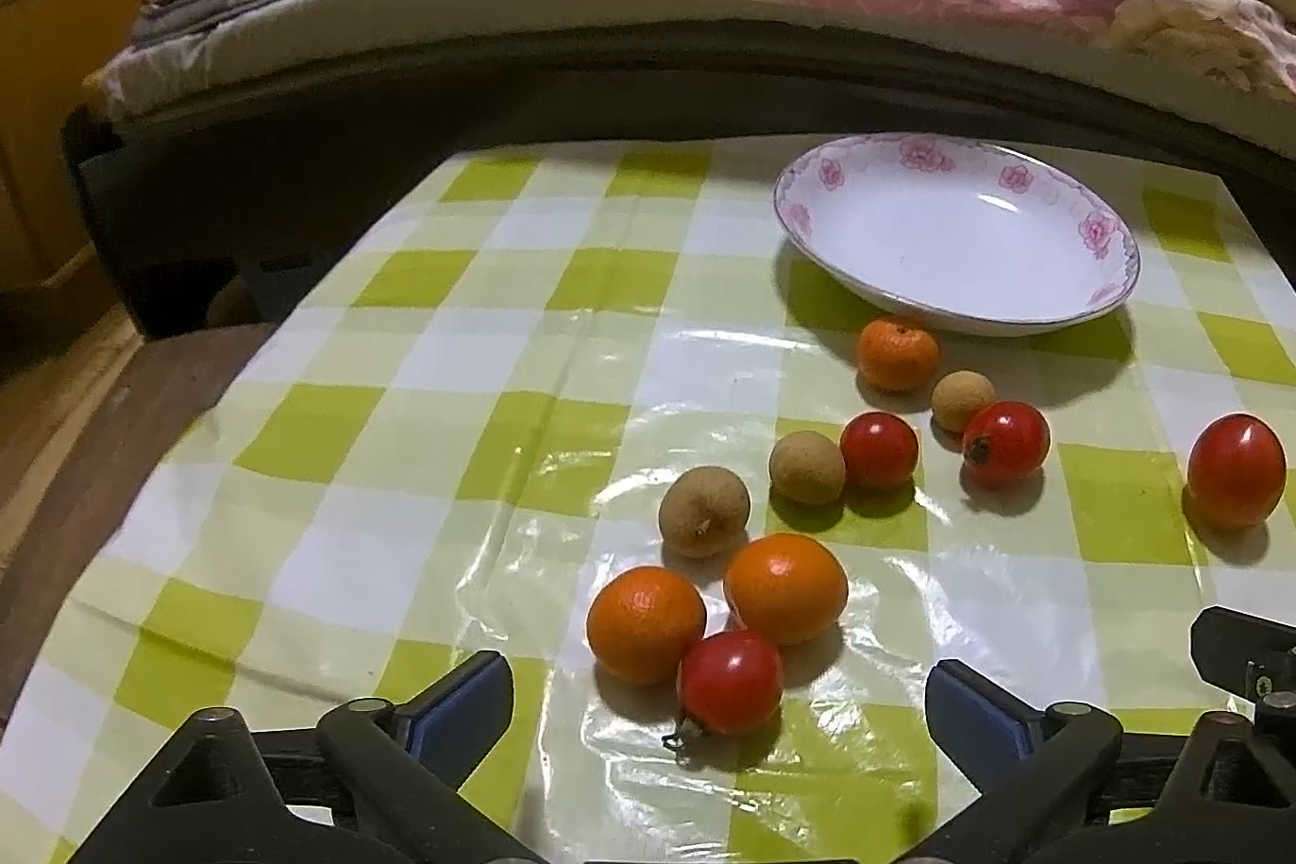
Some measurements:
1 centimeter wide hole, the smaller orange pass or not
Options: No | Yes
No
open gripper how much for the small red tomato?
Options: 5 centimeters | 3 centimeters | 16 centimeters | 9 centimeters
3 centimeters
The smaller orange or the small red tomato: which one is farther away from the camera?
Options: the small red tomato | the smaller orange
the smaller orange
Work out how far the tabletop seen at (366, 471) is from the smaller orange seen at (899, 353).
Options: 5 centimeters | 21 centimeters | 11 centimeters | 41 centimeters
21 centimeters
So which is further, the tabletop or the plate?
Options: the plate | the tabletop
the plate
